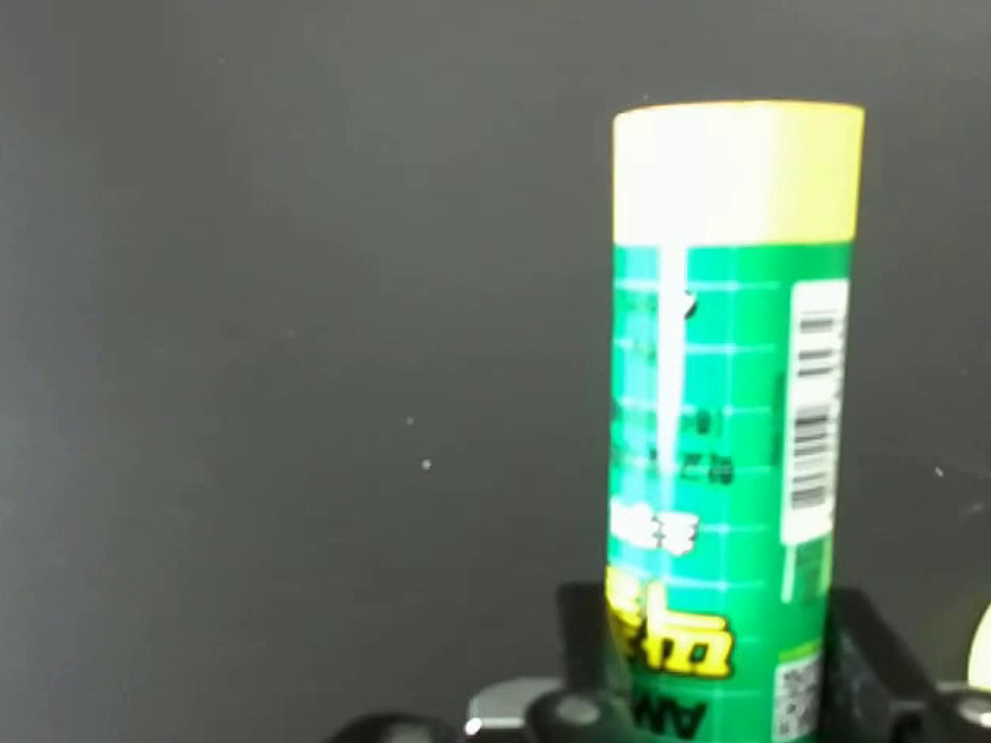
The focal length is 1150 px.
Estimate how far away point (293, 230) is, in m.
0.315
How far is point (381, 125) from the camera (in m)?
0.323
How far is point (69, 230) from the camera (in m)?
0.302
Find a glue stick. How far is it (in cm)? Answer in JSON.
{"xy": [733, 436], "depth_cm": 14.7}
